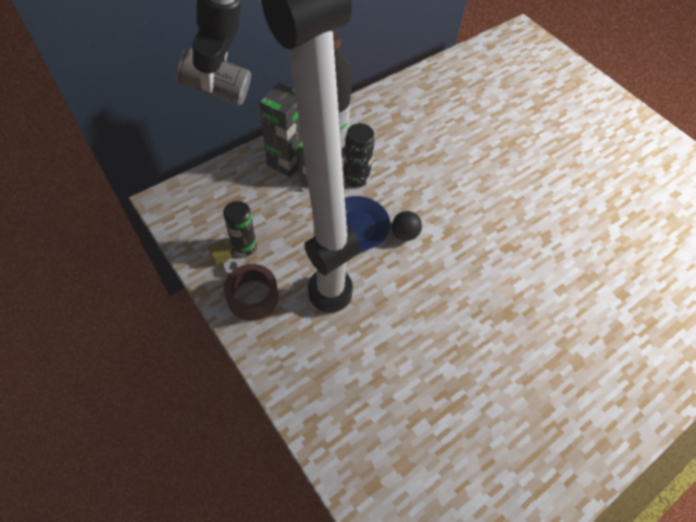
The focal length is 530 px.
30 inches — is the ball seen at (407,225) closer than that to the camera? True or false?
false
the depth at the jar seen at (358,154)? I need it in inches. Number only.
44.1
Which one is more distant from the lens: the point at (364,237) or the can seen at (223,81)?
point at (364,237)
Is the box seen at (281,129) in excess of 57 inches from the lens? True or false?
false
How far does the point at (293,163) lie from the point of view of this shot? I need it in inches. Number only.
47.3
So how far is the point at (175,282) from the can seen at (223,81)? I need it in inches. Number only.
46.1
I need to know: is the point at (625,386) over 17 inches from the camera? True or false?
true
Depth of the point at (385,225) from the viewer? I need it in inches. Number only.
45.5
